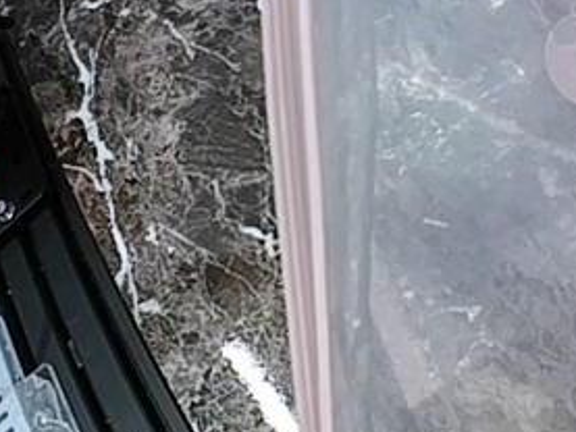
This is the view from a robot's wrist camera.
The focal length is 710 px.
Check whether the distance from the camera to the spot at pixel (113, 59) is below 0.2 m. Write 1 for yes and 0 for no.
0
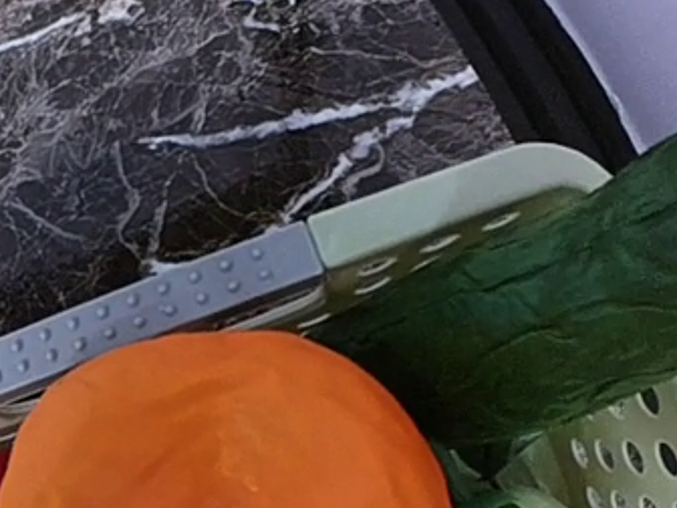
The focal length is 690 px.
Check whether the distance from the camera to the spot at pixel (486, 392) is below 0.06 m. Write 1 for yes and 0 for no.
0
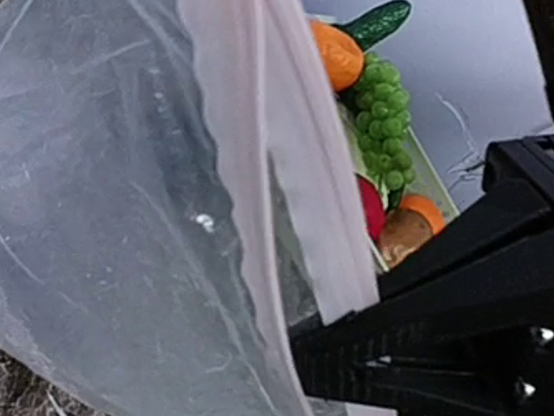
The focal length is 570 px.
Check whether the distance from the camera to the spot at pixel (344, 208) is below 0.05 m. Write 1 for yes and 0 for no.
0
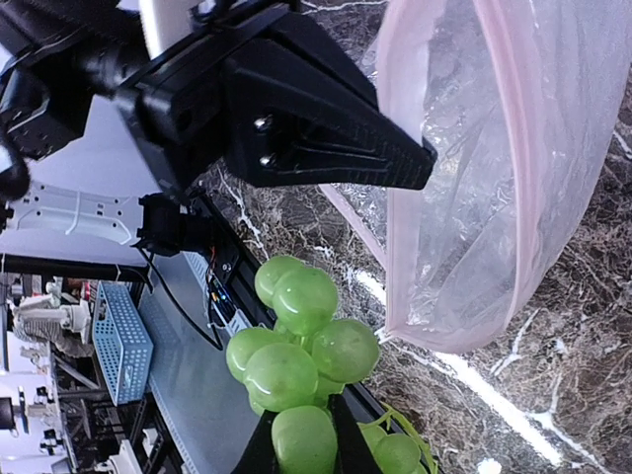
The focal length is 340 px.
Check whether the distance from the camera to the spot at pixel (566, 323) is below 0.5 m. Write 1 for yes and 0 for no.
1
